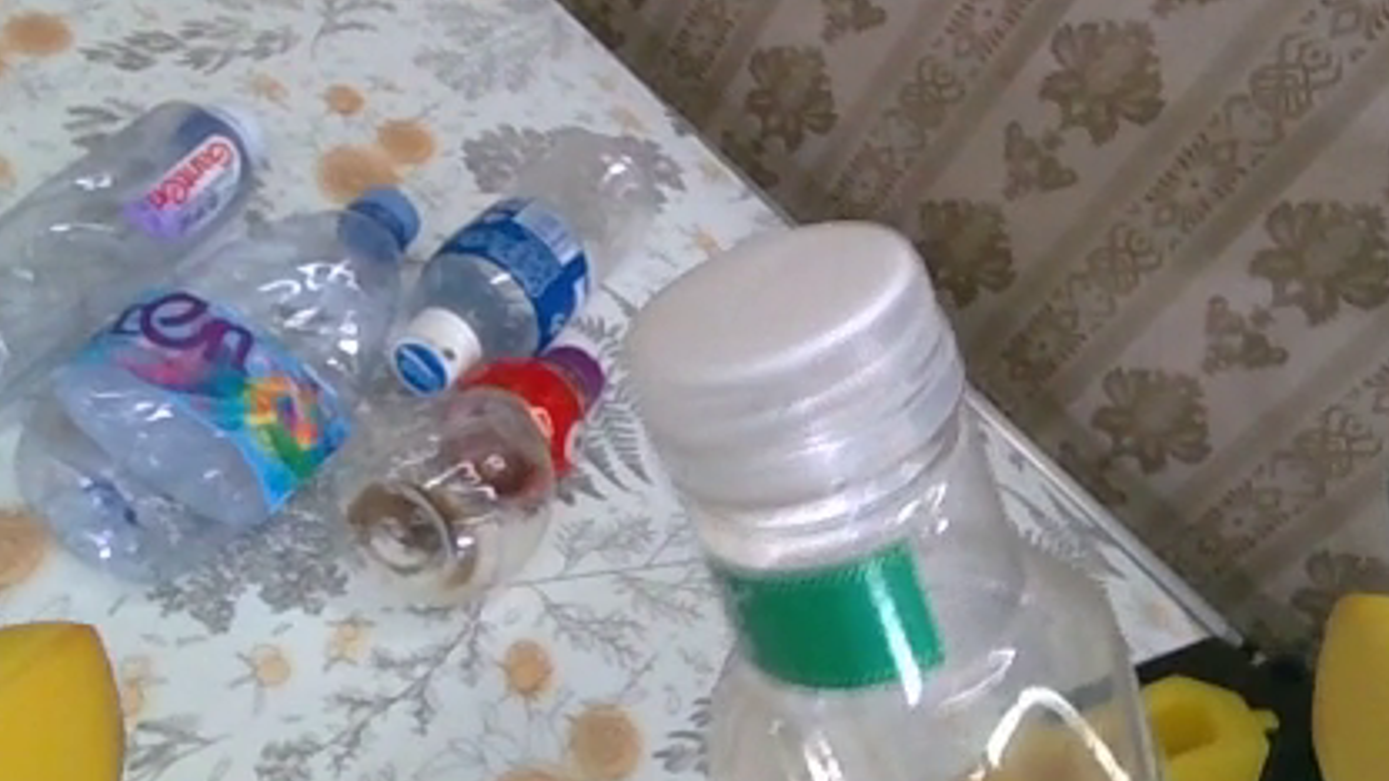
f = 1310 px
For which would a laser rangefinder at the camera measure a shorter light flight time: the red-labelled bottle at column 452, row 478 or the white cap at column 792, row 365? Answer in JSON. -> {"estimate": "the white cap"}
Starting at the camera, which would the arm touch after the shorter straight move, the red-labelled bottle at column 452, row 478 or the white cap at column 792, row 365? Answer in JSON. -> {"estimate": "the white cap"}
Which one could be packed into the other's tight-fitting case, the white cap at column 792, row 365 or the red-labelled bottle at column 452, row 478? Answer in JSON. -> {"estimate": "the white cap"}
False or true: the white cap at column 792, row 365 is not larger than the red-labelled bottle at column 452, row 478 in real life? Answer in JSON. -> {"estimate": "true"}
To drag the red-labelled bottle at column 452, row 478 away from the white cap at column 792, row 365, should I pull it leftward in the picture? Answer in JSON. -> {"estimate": "yes"}
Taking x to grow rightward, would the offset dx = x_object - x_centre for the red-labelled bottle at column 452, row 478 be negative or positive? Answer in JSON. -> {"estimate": "negative"}
